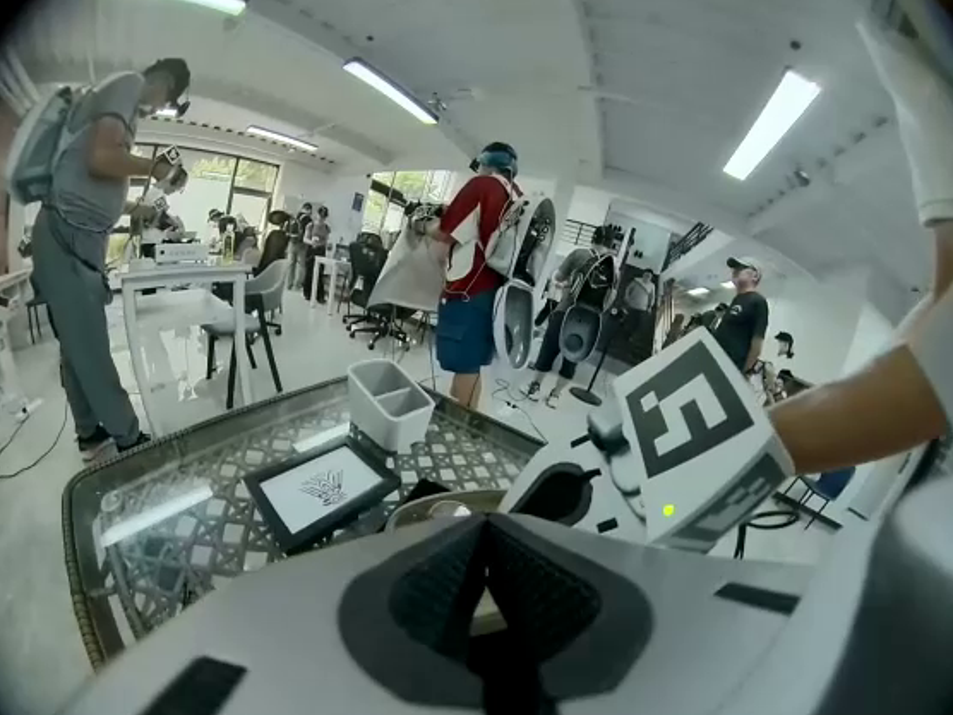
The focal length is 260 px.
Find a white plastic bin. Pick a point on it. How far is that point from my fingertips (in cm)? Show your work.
Where the fingertips would meet: at (496, 502), depth ≈ 11.0 cm
White plastic bin: at (383, 412), depth ≈ 33.1 cm
Forward = object depth − fingertip depth = 33.1 − 11.0 = 22.1 cm
Right of the fingertips ≈ -13.5 cm
Down from the fingertips ≈ -1.6 cm
Total distance = √(forward² + right² + down²) = √(22.1² + (-13.5)² + (-1.6)²) = 25.9 cm
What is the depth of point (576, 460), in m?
0.17
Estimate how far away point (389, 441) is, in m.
0.35
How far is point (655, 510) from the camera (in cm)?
9.2
